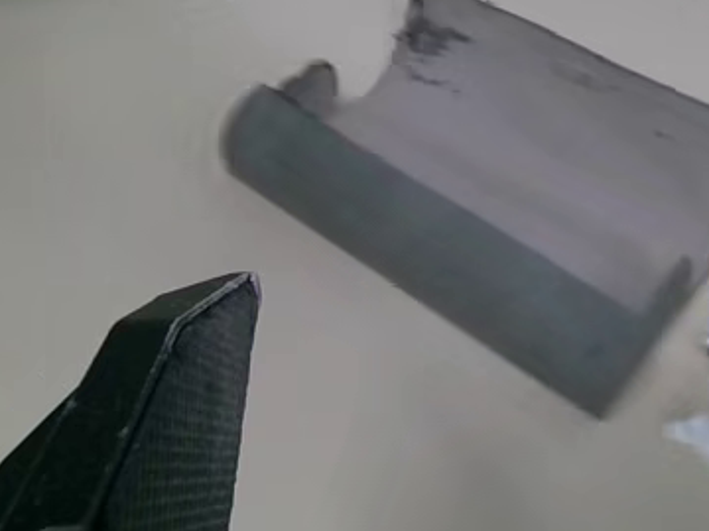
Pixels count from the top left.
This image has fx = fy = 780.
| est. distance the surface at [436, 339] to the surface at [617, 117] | 4 in |
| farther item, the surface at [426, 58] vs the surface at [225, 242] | The surface at [426, 58] |
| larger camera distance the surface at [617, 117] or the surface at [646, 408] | The surface at [617, 117] |
